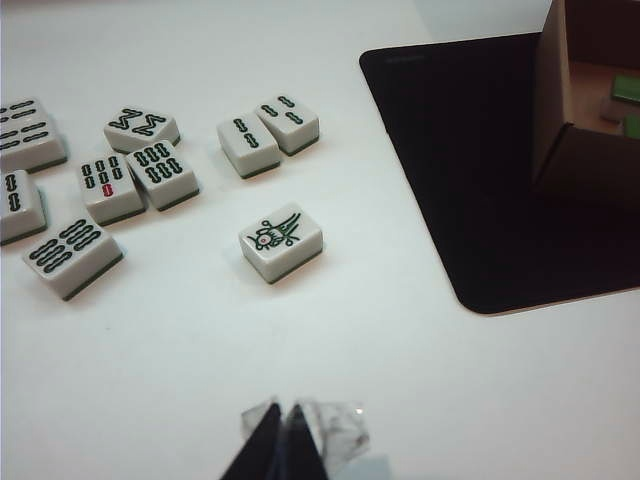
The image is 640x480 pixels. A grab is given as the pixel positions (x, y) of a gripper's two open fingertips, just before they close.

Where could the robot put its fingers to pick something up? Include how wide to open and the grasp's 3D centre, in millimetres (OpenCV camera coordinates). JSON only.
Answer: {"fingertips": [[248, 218], [317, 281]], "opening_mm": 69, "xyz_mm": [-30, 5, 290]}

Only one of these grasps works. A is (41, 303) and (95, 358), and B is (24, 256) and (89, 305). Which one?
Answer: B

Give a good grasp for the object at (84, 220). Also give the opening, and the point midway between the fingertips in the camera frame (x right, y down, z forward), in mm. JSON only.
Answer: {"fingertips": [[19, 300], [132, 227]], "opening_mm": 76, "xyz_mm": [-156, 13, 286]}

